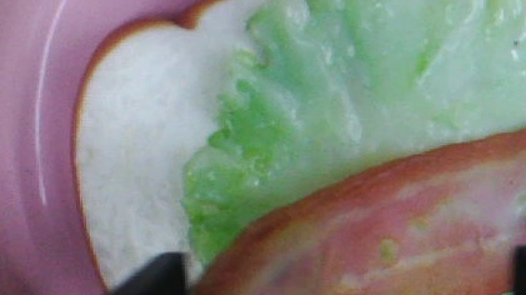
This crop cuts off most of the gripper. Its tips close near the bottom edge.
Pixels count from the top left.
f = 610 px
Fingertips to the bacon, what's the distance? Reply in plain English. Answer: About 3.1 cm straight-line.
